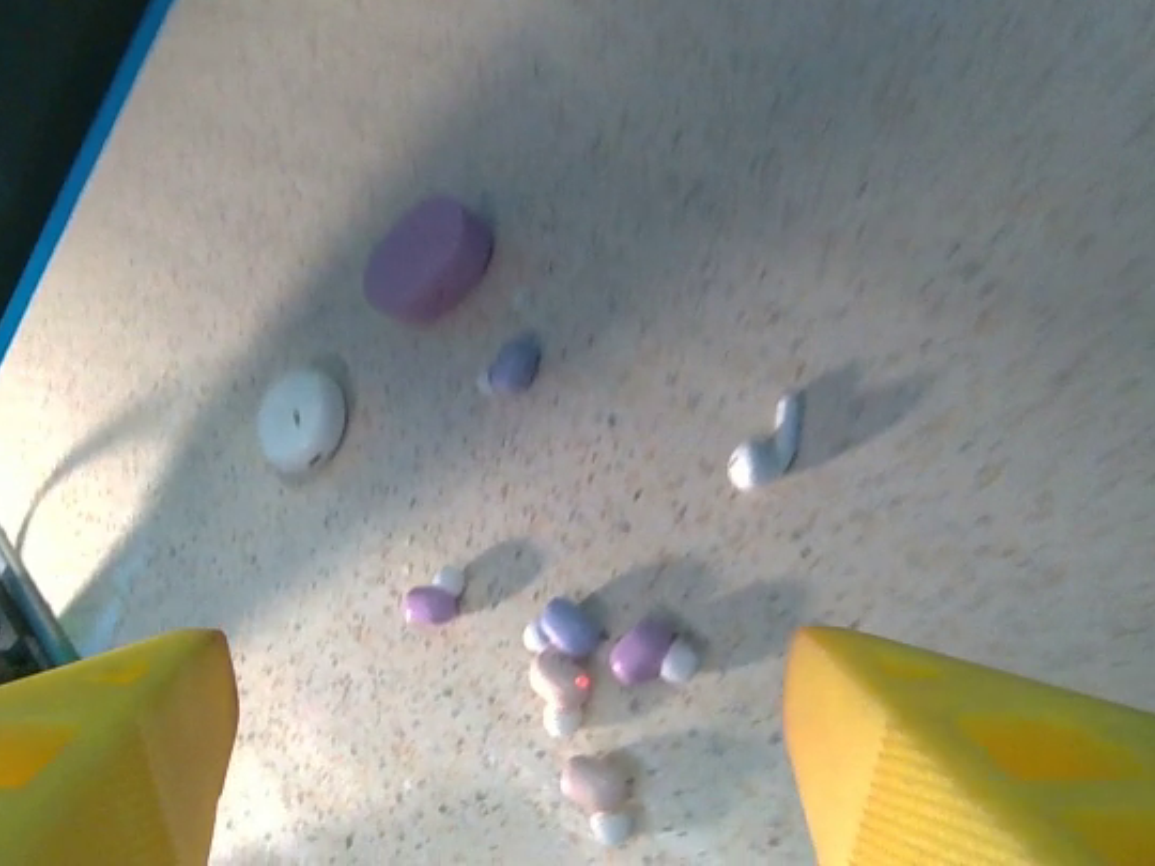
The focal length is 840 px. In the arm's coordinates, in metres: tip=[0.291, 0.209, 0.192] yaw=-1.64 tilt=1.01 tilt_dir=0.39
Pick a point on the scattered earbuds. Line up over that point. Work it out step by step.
Scattered earbuds: pixel (574, 636)
Where the gripper would land: (888, 695)
Error right in the picture: about -0.092 m
Error up in the picture: about 0.021 m
Picture right, in the arm's axes = (cos(yaw), sin(yaw)) = (cos(-1.64), sin(-1.64)) = (-0.069, -0.998)
Picture up, in the arm's axes = (-sin(yaw), cos(yaw)) = (0.998, -0.069)
Move = error right * picture right + error up * picture up = -0.092 * (-0.069, -0.998) + 0.021 * (0.998, -0.069) = (0.027, 0.090) m
Goal = tip + move = (0.291, 0.209) + (0.027, 0.090) = (0.318, 0.299) m
Length of the move = sqrt(0.027^2 + 0.090^2) = 0.094 m
Lined up before the move (within 0.02 m)? 0.094 >= 0.02, so no
